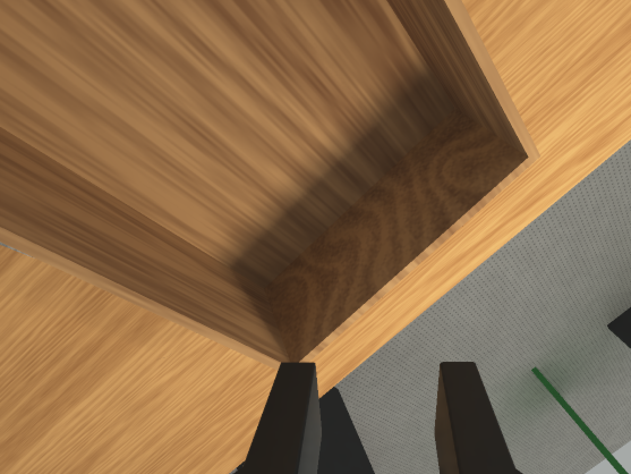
Input: how much up/down does the arm need to go, in the tool frame, to face point column 501, row 30 straight on
Answer in a sentence.
Output: Viewed through the wrist-mounted camera, point column 501, row 30 is displaced vertically from the gripper's boresight by 6.0 cm up.
Input: How far am I from the bin at column 248, row 153, measured at the fingertips? Answer in a sentence.
Output: The straight-line distance between the gripper tips and the bin at column 248, row 153 is 24.0 cm.
Input: Is point column 293, row 352 located on the left relative to the gripper in this image? Reply YES or NO.
Output: YES
